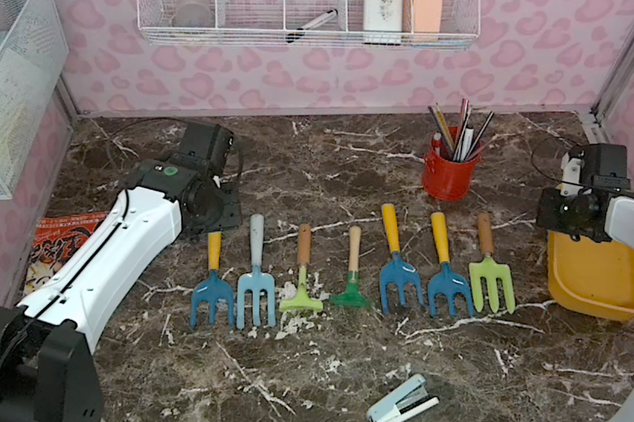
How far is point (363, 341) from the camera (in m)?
0.901
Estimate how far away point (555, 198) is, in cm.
91.3
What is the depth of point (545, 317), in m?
0.929
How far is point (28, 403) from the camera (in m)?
0.454
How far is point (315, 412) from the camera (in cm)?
83.8
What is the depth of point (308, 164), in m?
1.146
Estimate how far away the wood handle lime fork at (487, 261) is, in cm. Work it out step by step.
Endpoints: (479, 213), (495, 309)
True size ~ 17.5 cm
Size in pixels = sqrt((495 - 479)**2 + (309 - 213)**2) = 97 px
Focal length ~ 550 px
Distance = focal length * true size / size in pixels = 550 * 17.5 / 97 = 99.2 cm
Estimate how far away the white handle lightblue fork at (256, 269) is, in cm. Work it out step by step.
Endpoints: (256, 213), (256, 325)
True size ~ 20.7 cm
Size in pixels = 325 - 213 = 112 px
Distance = focal length * true size / size in pixels = 550 * 20.7 / 112 = 101.7 cm
